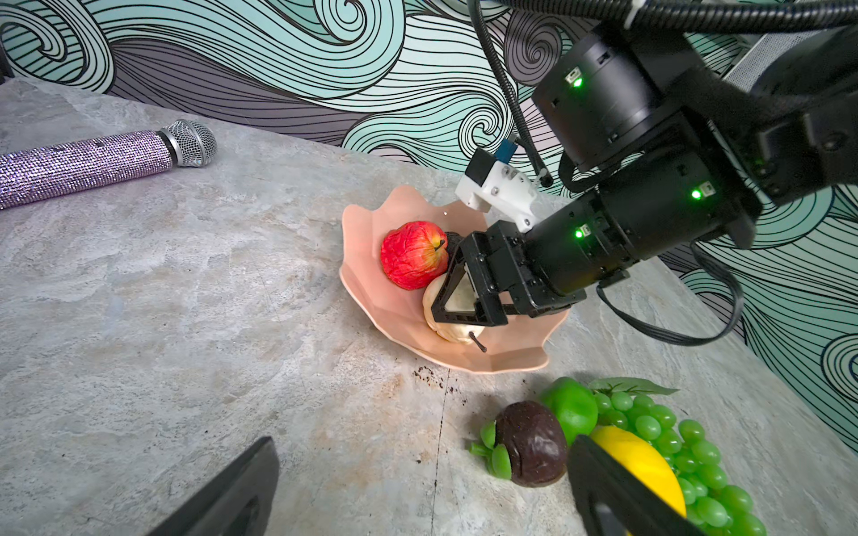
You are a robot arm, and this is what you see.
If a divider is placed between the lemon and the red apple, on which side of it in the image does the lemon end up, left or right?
right
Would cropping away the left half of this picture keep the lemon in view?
yes
